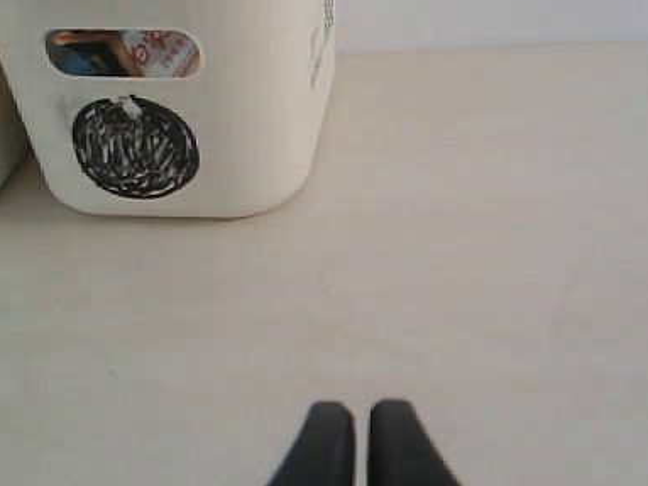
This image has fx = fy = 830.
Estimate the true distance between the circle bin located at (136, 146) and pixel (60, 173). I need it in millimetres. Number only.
55
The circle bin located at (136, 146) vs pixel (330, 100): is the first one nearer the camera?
yes
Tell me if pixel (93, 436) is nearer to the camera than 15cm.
no
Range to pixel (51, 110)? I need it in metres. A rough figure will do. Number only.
0.44
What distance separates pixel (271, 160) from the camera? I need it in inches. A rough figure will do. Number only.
18
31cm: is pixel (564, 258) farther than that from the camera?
yes
